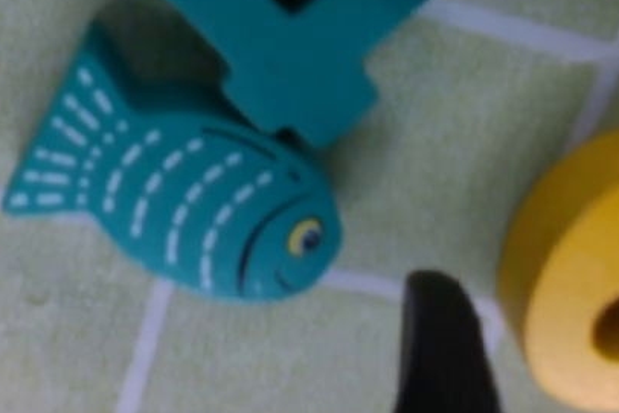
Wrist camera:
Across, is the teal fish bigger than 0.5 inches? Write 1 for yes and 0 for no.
1
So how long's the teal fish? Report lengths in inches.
1.9 inches
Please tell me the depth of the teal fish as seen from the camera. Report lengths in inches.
5.2 inches
